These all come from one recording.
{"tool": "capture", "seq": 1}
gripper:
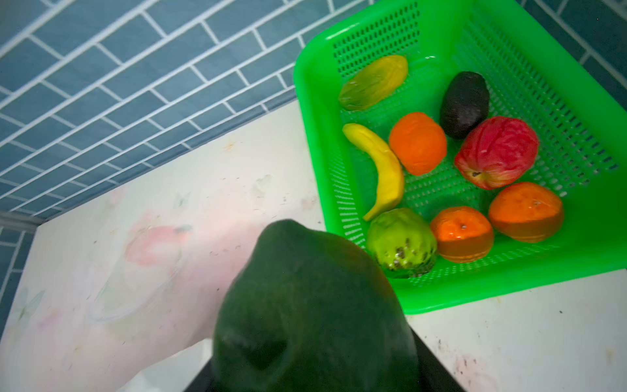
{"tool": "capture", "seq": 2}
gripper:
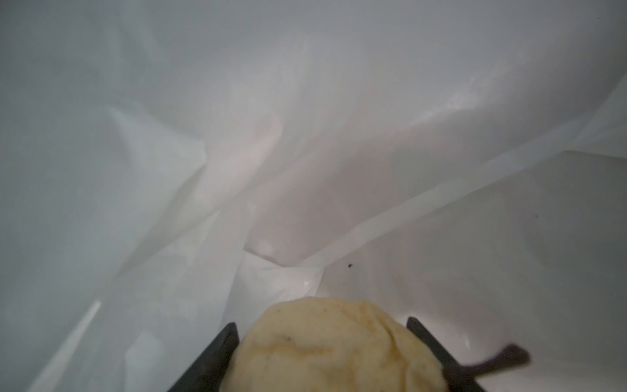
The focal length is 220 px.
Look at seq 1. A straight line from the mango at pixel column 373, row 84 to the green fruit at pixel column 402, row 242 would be 0.243 m long.
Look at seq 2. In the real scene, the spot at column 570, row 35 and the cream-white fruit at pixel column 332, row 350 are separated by 0.183 m, point to point.
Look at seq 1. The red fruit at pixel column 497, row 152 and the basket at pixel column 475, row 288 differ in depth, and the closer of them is the basket.
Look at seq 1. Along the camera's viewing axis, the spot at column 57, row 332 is 0.461 m out.
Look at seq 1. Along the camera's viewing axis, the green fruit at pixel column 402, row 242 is 0.220 m out.
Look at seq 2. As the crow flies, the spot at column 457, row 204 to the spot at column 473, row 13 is 0.112 m.
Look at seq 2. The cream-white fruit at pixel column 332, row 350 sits 0.068 m from the camera.
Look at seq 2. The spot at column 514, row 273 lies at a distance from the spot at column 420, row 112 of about 0.104 m.
